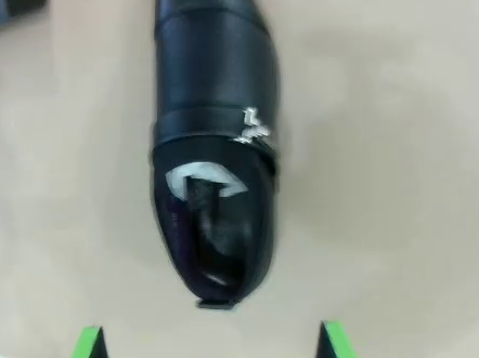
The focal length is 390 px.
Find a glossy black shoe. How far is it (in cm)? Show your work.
Pixel: (218, 77)
Opposite edges: (154, 129), (275, 131)
Size in pixels = sqrt((275 - 154)**2 + (131 - 129)**2) = 121 px
Real size ~ 7.7 cm
Depth = focal length * real size / size in pixels = 390 * 7.7 / 121 = 24.8 cm
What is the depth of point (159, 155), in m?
0.238
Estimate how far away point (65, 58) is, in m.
0.318
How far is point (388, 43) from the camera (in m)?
0.260
